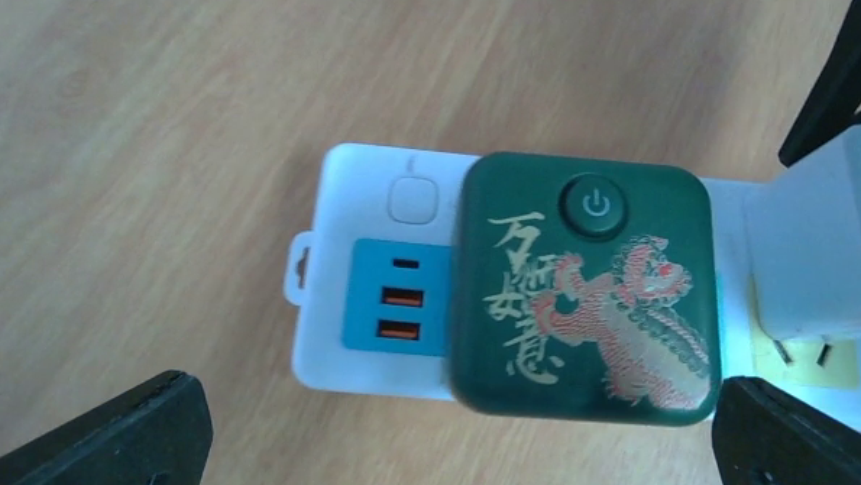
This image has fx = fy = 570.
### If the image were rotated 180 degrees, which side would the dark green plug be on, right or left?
Left.

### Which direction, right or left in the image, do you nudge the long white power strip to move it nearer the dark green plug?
Right.

